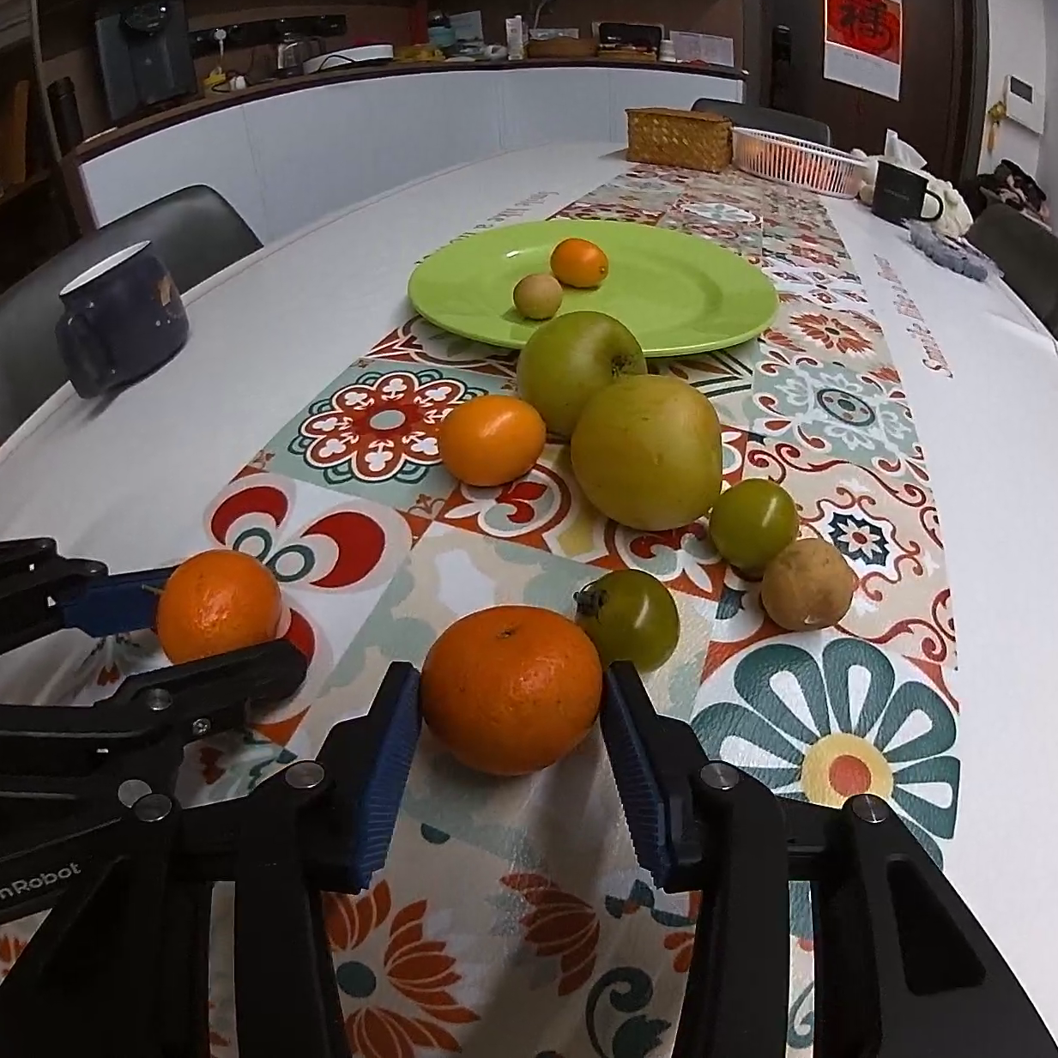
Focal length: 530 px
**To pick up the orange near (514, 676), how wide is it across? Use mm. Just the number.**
40

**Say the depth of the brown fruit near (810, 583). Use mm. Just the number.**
131

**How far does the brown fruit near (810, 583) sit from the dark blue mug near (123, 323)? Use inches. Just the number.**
15.8

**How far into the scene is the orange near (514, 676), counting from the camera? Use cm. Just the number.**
10.6

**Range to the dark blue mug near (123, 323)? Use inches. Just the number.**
10.4

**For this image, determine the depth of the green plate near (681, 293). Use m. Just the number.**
0.295

